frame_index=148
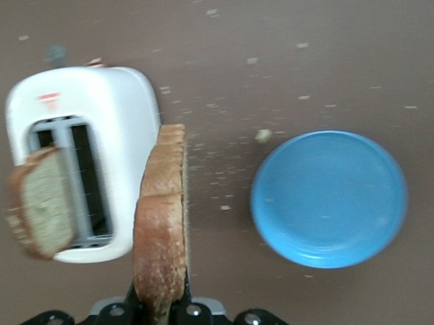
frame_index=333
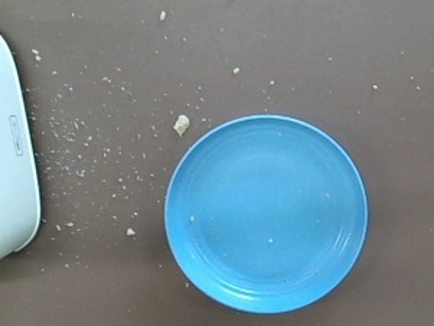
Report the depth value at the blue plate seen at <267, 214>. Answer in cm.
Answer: approximately 57 centimeters
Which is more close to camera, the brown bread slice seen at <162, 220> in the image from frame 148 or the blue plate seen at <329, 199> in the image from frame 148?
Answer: the brown bread slice
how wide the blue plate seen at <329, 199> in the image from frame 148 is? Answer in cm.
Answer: approximately 21 centimeters
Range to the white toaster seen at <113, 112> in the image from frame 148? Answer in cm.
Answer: approximately 37 centimeters
